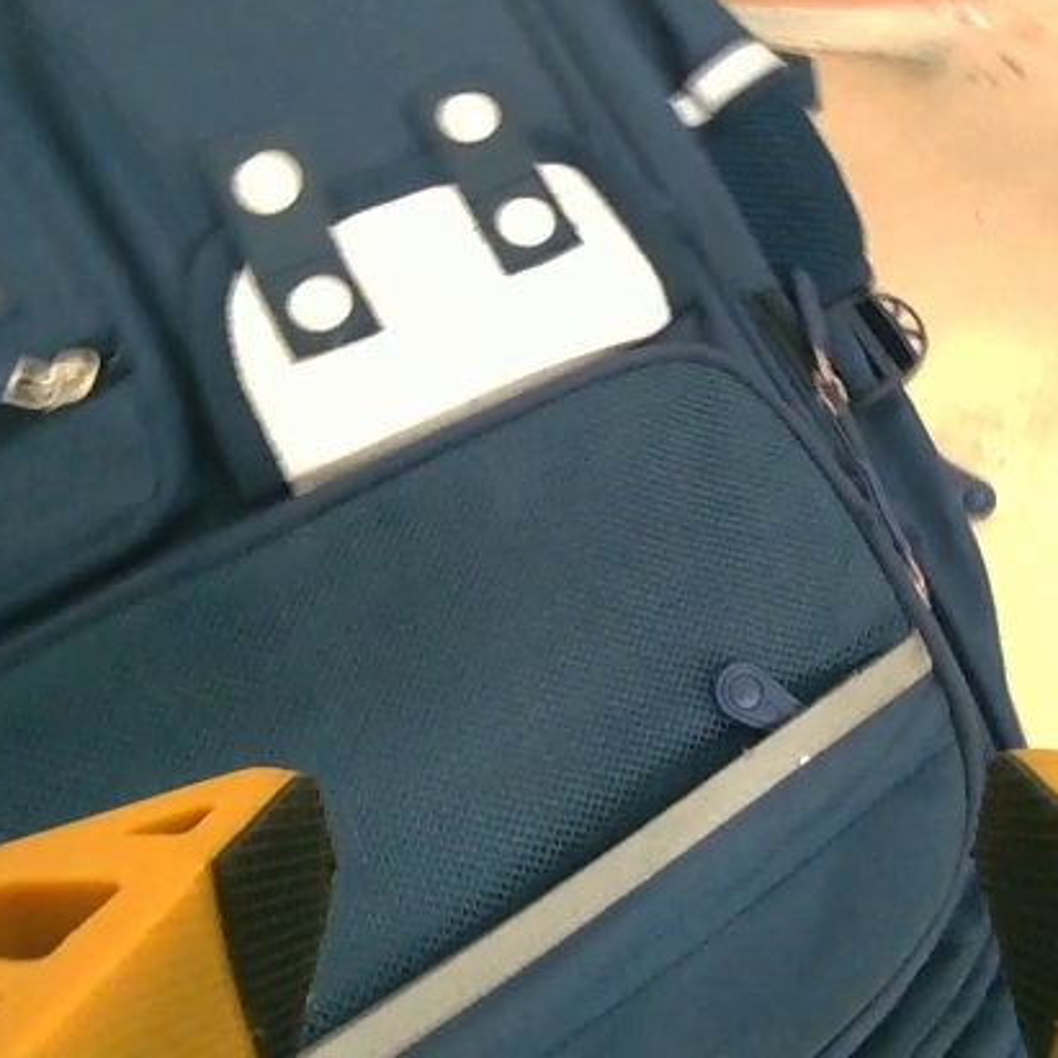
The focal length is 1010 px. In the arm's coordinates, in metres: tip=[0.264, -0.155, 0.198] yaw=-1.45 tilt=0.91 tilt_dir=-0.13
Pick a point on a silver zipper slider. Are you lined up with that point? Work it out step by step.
Silver zipper slider: pixel (42, 387)
Spot straight below the gripper: (457, 843)
Offset right in the picture ≈ -0.099 m
Offset up in the picture ≈ 0.094 m
Picture right, in the arm's axes = (cos(yaw), sin(yaw)) = (cos(-1.45), sin(-1.45)) = (0.121, -0.993)
Picture up, in the arm's axes = (-sin(yaw), cos(yaw)) = (0.993, 0.121)
Move = offset right · picture right + offset up · picture up = -0.099 · (0.121, -0.993) + 0.094 · (0.993, 0.121) = (0.081, 0.110) m
New position = tip + move = (0.264, -0.155) + (0.081, 0.110) = (0.345, -0.045) m
Distance to move = √(0.081² + 0.110²) = 0.137 m
Lined up (within 0.02 m)? 0.137 ≥ 0.02, so no
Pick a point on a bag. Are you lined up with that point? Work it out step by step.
Bag: pixel (369, 356)
Spot straight below the gripper: (457, 843)
Offset right in the picture ≈ -0.030 m
Offset up in the picture ≈ 0.112 m
Picture right, in the arm's axes = (cos(yaw), sin(yaw)) = (cos(-1.45), sin(-1.45)) = (0.121, -0.993)
Picture up, in the arm's axes = (-sin(yaw), cos(yaw)) = (0.993, 0.121)
Move = offset right · picture right + offset up · picture up = -0.030 · (0.121, -0.993) + 0.112 · (0.993, 0.121) = (0.108, 0.043) m
New position = tip + move = (0.264, -0.155) + (0.108, 0.043) = (0.372, -0.112) m
Distance to move = √(0.108² + 0.043²) = 0.116 m
Lined up (within 0.02 m)? 0.116 ≥ 0.02, so no
